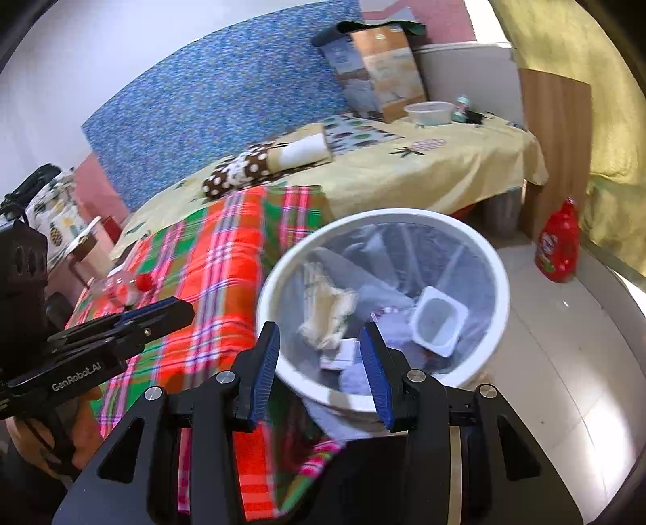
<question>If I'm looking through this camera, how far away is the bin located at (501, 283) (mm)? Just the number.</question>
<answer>169</answer>
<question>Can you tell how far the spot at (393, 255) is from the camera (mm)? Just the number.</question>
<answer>324</answer>
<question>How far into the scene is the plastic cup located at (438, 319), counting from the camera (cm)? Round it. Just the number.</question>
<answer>24</answer>
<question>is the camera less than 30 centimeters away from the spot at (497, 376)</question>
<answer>no</answer>
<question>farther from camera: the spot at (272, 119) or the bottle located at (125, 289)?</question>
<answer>spot at (272, 119)</answer>
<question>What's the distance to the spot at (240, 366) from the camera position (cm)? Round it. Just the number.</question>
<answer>9</answer>
